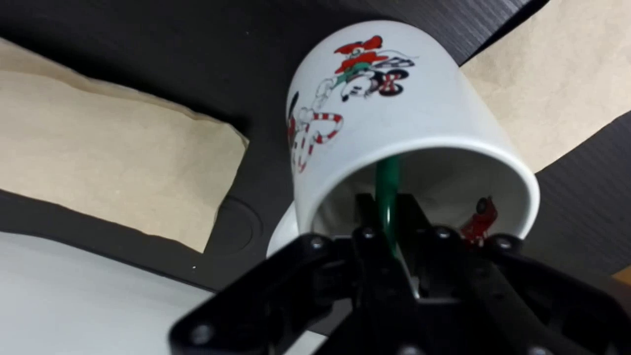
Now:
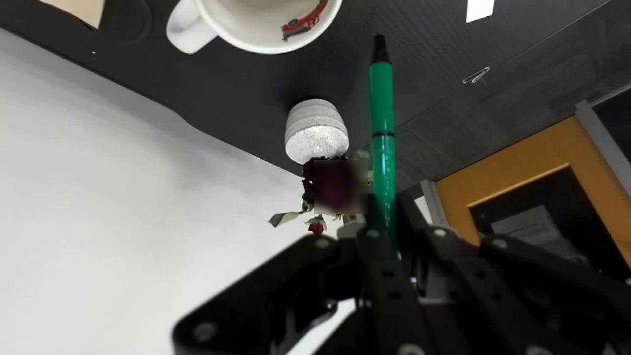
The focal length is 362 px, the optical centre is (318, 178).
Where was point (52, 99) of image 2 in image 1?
[145, 300]
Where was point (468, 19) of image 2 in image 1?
out of view
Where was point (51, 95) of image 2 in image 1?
[144, 296]
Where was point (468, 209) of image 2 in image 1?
hidden
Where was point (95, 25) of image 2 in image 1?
[201, 250]
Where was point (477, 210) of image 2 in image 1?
hidden
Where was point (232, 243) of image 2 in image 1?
out of view
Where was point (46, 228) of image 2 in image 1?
out of view
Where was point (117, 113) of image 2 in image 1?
hidden
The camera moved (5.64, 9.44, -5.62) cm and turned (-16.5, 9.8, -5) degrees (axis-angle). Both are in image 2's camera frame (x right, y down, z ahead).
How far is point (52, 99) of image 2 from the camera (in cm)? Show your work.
Match in image 1: (145, 300)
Lens distortion: small
Without the rotation = (145, 300) rotated by (16.5, -9.8, 5) degrees = (66, 179)
Disparity in y = 179 - 99 = 80 px
Pixels from centre = 179 - 178 = 1 px
Depth = (focal length * move down - pixels from centre * move ahead) / disparity = (362 * 9.44 - 1 * (-5.62)) / 80 = (3417.28 - (-5.62)) / 80 = 3422.9 / 80 = 42.8 cm
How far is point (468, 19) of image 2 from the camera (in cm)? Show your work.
Match in image 1: out of view, so can't triangulate
Depth ≈ 36.3 cm
